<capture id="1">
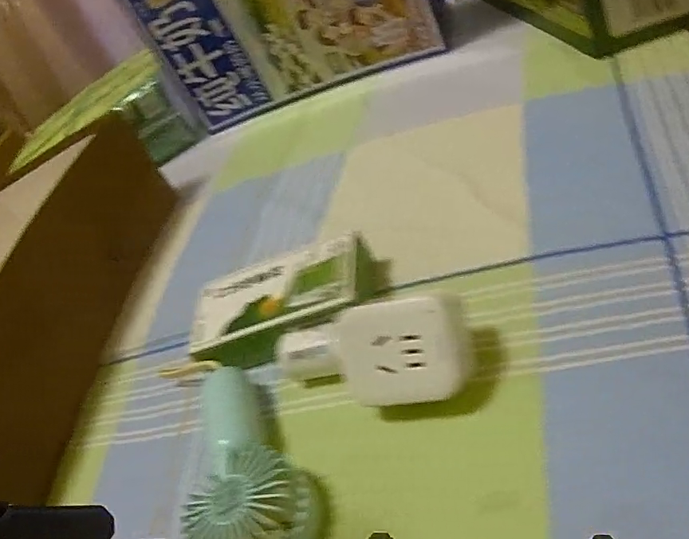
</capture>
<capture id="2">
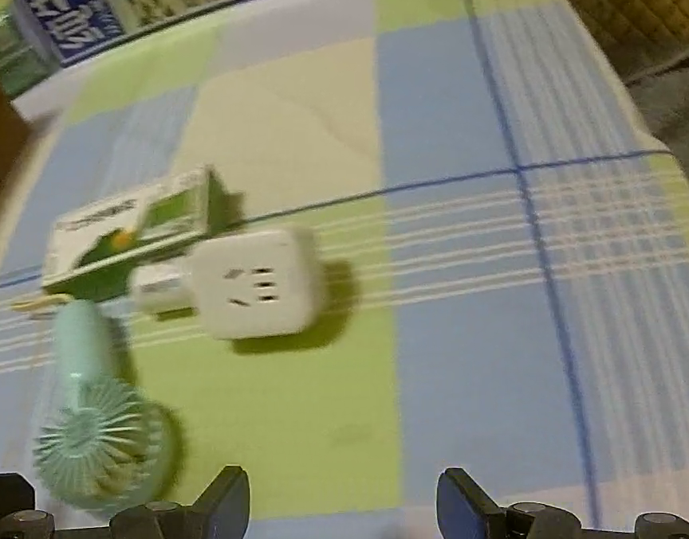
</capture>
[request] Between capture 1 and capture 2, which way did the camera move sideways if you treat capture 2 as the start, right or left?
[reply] Left.
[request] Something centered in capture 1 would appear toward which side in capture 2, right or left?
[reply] Left.
